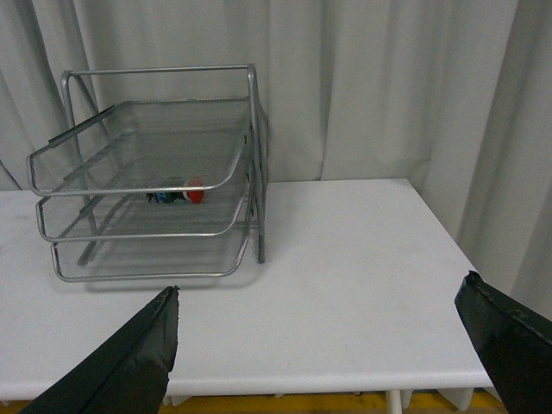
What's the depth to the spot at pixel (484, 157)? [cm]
Measured from the camera, the spot at pixel (484, 157) is 71.8 cm away.
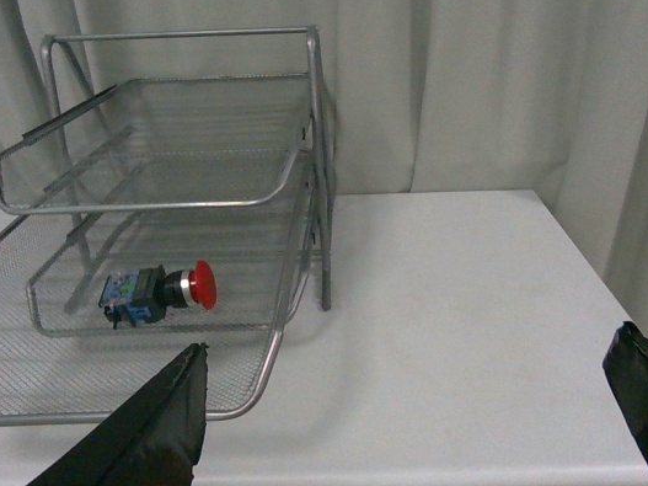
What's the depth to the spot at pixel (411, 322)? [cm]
Measured from the camera, the spot at pixel (411, 322) is 50.5 cm away.
